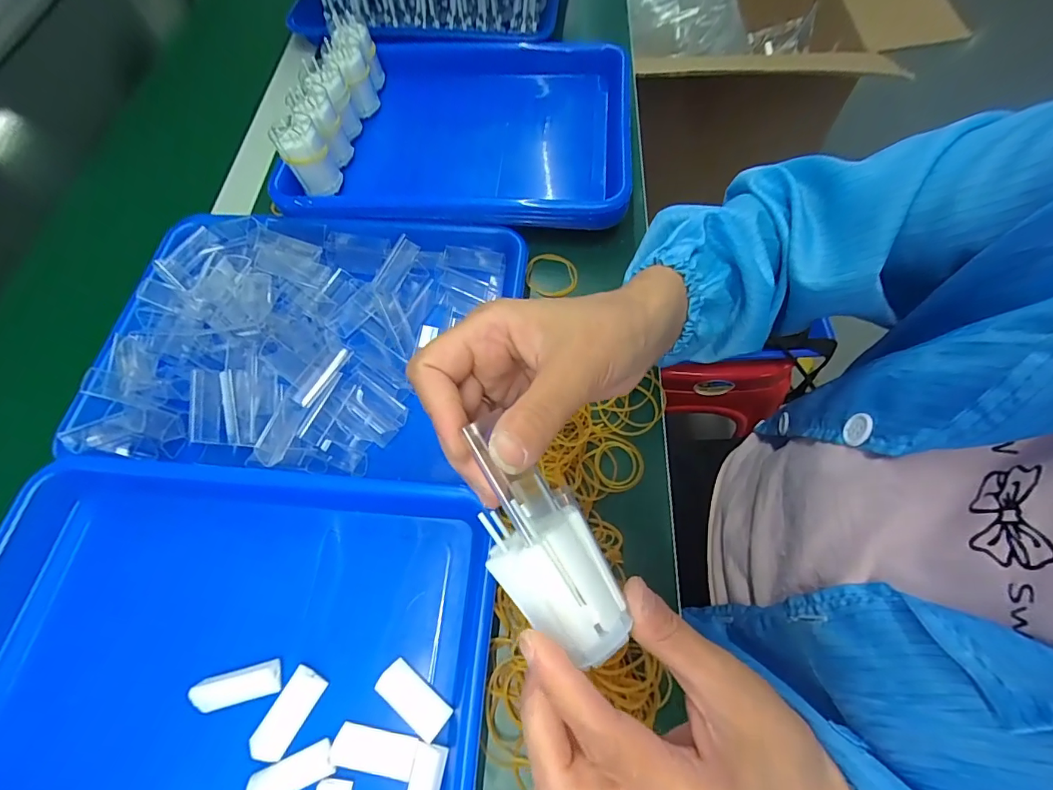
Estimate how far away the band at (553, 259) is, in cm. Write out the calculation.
Endpoints: (526, 275), (578, 275)
Real span ≈ 4.8 cm
Apparent span = 578 - 526 = 52 px
Focal length ≈ 470 px
Depth = focal length * real span / apparent span = 470 * 4.8 / 52 = 43.4 cm
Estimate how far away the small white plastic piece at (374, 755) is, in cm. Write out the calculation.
Endpoints: (332, 742), (413, 760)
Real span ≈ 4.8 cm
Apparent span = sqrt((413 - 332)^2 + (760 - 742)^2) = 83 px
Depth = focal length * real span / apparent span = 470 * 4.8 / 83 = 27.2 cm
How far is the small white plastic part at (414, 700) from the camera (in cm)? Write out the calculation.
Endpoints: (384, 670), (441, 729)
Real span ≈ 4.9 cm
Apparent span = sqrt((441 - 384)^2 + (729 - 670)^2) = 82 px
Depth = focal length * real span / apparent span = 470 * 4.9 / 82 = 28.1 cm
